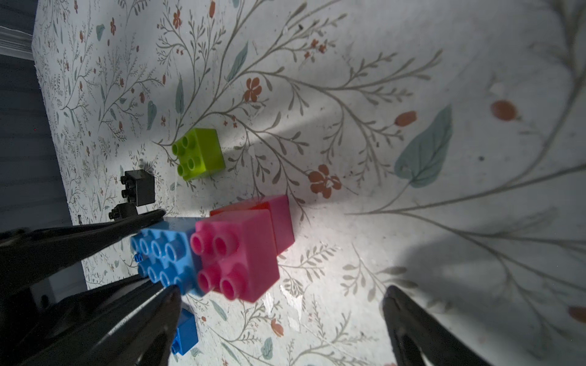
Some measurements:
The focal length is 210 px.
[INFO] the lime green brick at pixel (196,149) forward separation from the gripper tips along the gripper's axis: 0.083m
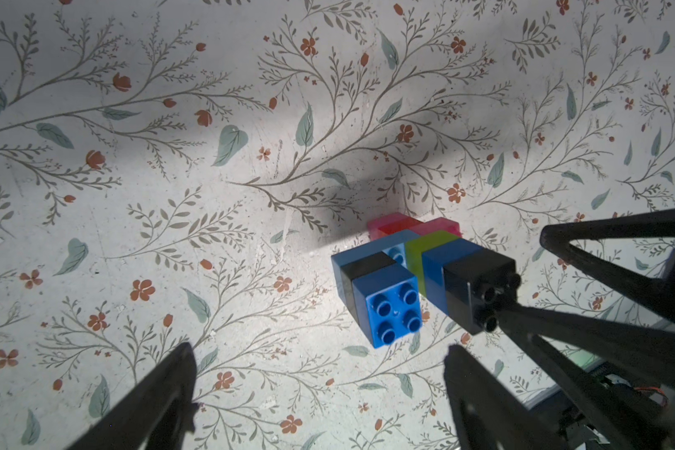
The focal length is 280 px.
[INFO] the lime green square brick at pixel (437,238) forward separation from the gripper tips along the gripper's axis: 0.092m
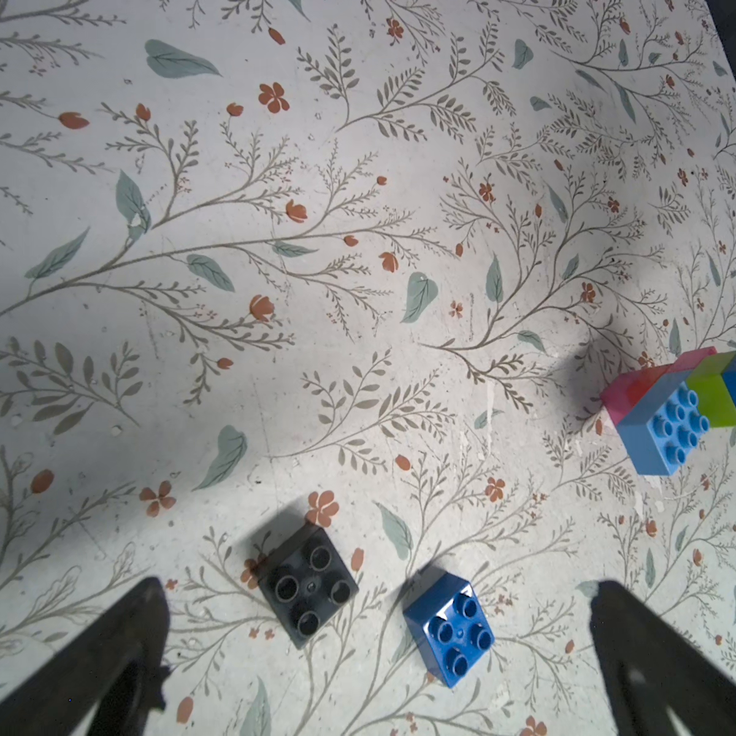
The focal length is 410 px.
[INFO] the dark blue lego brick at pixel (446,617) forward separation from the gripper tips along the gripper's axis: 0.061m
